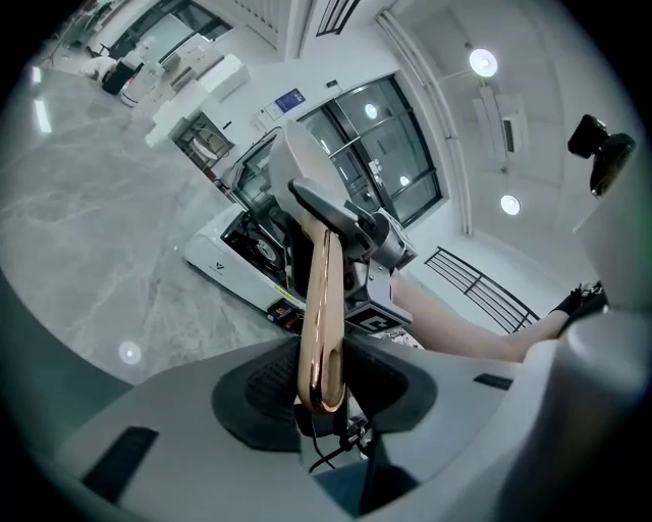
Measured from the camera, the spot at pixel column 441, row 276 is 141.3 in away.
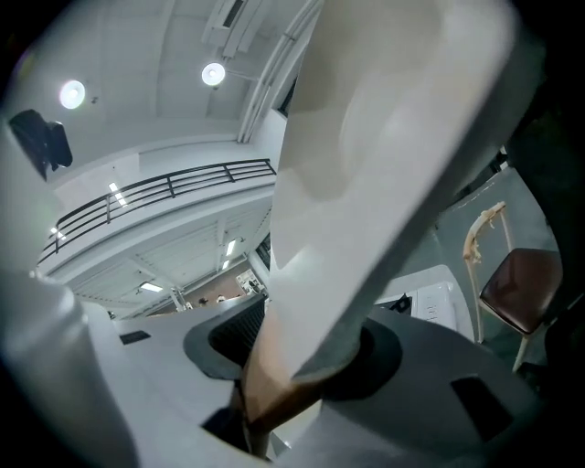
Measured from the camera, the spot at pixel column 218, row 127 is 133.3 in away.
